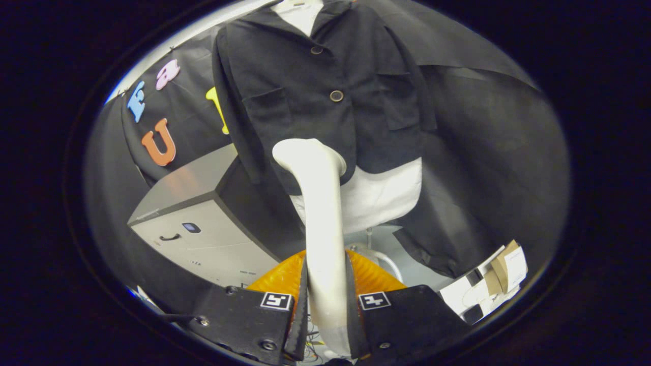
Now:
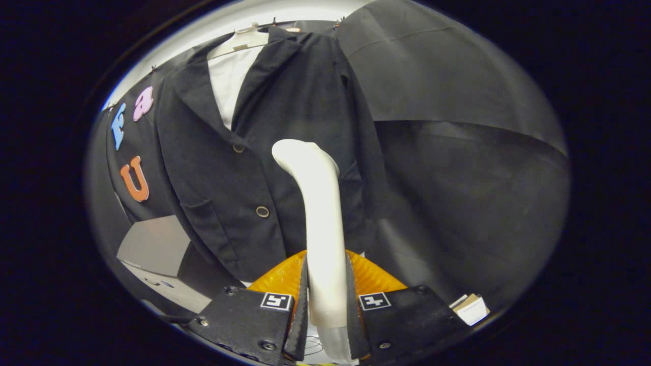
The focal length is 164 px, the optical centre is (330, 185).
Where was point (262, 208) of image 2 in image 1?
[337, 92]
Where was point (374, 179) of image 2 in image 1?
[420, 92]
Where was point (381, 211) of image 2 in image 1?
[429, 123]
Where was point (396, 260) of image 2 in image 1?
[432, 203]
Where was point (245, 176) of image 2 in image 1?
[323, 68]
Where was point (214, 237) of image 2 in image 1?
[278, 127]
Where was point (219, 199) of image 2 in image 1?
[295, 86]
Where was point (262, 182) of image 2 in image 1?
[338, 73]
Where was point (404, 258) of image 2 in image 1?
[439, 203]
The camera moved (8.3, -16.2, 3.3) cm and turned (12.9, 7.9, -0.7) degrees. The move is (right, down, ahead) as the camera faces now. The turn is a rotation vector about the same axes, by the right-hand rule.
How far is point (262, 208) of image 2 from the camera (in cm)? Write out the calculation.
In image 1: (337, 92)
Lens distortion: too large to triangulate
Depth by eye: about 23.4 cm
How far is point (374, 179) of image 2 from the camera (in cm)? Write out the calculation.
In image 1: (420, 92)
Lens distortion: too large to triangulate
Depth by eye: about 31.7 cm
